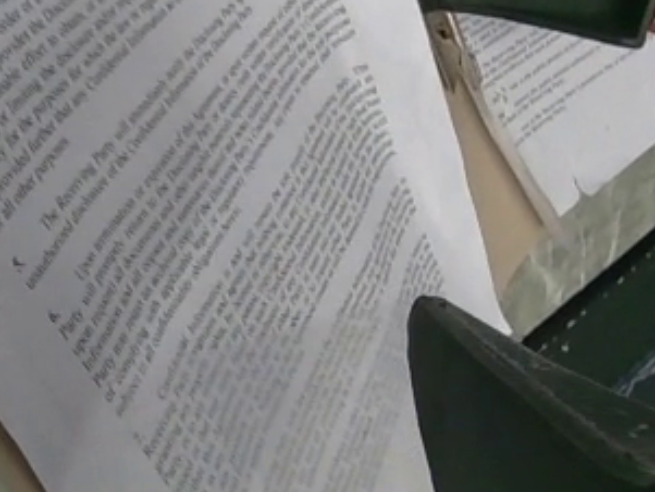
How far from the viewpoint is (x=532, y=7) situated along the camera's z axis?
0.33 m

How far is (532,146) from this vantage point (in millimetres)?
429

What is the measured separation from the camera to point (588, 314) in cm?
48.8

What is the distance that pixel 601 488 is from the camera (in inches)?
3.29

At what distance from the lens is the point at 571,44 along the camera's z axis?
0.43 meters

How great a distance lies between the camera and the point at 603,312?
496 mm

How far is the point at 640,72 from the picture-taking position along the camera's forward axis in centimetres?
46.4

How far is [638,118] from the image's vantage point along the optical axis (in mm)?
472

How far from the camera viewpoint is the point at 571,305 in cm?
48.3
